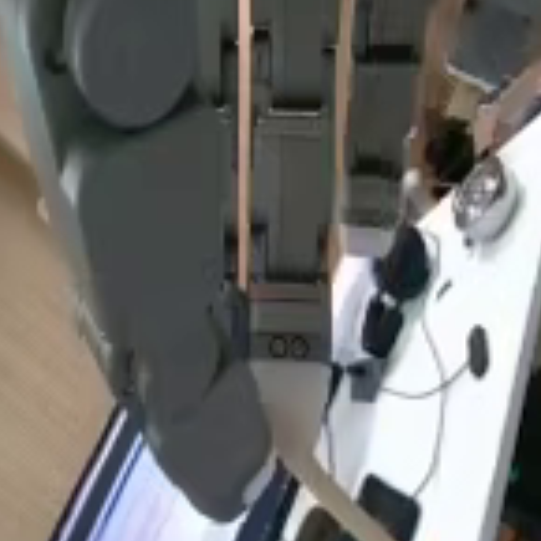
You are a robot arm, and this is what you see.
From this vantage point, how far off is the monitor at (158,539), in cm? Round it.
85
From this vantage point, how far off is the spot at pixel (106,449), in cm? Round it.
88
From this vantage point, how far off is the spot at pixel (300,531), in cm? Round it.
97
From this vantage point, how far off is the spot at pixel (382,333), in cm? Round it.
97
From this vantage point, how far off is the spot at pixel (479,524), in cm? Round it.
57
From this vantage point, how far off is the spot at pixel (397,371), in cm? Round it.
93
